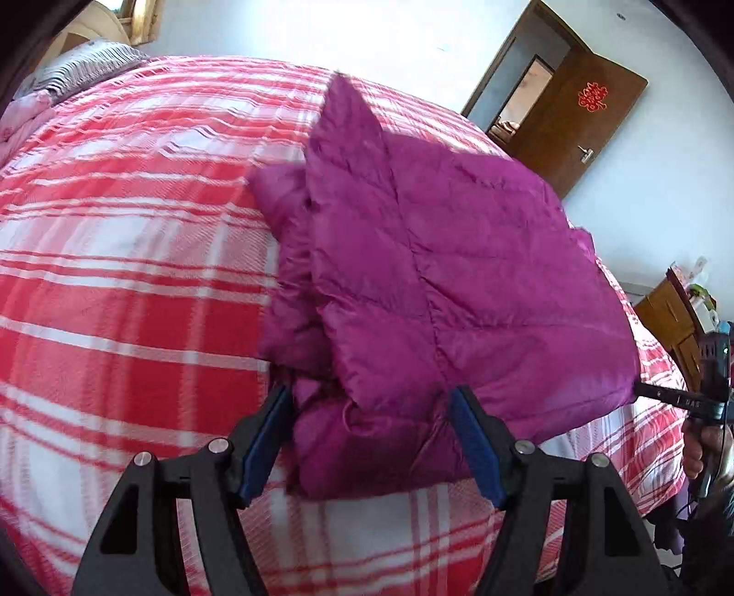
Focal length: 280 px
range to the spot at (525, 449):
2.7 inches
camera range to the spot at (385, 404):
4.3 inches
the spot at (213, 428) z distance from camera:
4.2 inches
camera-to-spot at (407, 87) distance:
65.2 inches
closer one (the spot at (298, 276), the spot at (183, 212)):
The spot at (298, 276)
